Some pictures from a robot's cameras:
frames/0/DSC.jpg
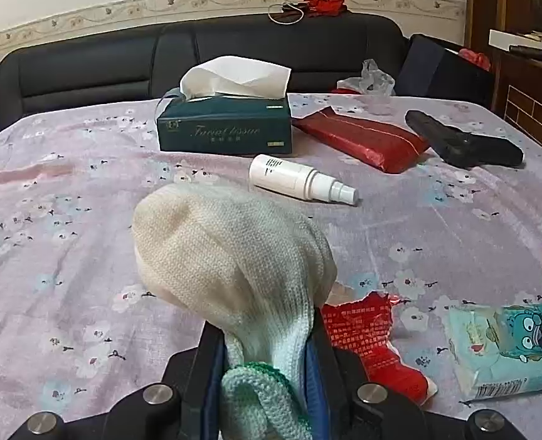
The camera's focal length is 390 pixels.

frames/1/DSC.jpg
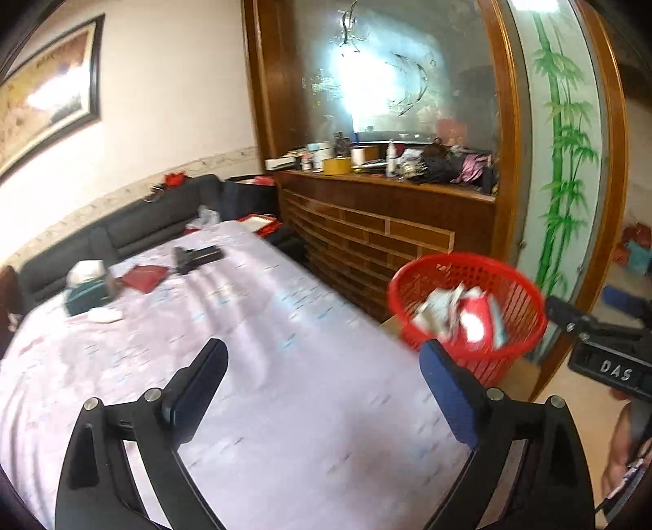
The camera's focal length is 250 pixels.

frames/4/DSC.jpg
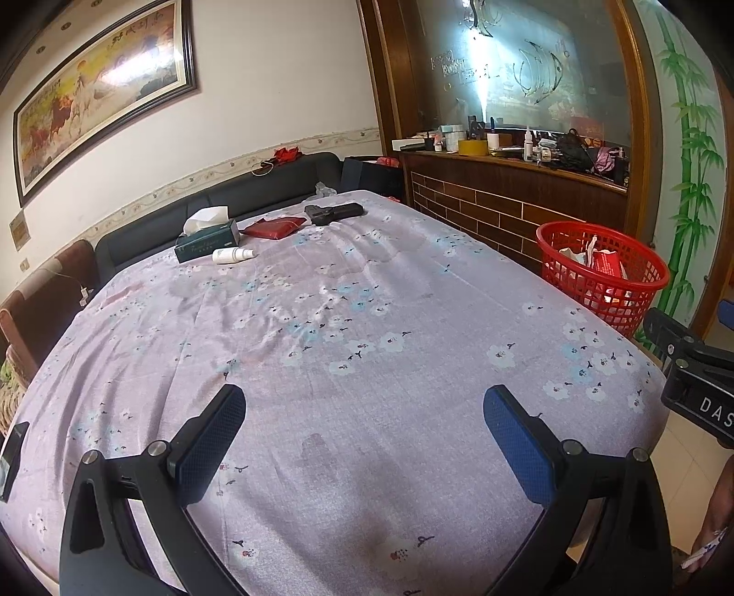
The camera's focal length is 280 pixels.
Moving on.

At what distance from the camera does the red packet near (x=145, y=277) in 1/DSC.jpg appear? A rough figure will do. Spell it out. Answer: forty-four centimetres
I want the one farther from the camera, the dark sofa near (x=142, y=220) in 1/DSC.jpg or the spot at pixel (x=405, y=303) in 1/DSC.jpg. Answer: the dark sofa near (x=142, y=220) in 1/DSC.jpg
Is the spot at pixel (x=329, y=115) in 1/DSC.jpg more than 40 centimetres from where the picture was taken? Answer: yes
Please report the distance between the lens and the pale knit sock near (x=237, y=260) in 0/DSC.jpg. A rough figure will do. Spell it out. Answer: ten centimetres
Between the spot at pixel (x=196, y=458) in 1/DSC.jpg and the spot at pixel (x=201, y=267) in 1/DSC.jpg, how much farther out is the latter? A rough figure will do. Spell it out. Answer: thirty-three centimetres
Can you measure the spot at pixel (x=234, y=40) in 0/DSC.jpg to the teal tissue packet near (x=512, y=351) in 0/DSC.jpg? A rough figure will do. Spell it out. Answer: one hundred forty-five centimetres
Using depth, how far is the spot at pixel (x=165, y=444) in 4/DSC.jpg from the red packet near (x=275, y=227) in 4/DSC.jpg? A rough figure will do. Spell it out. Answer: fifty-seven centimetres
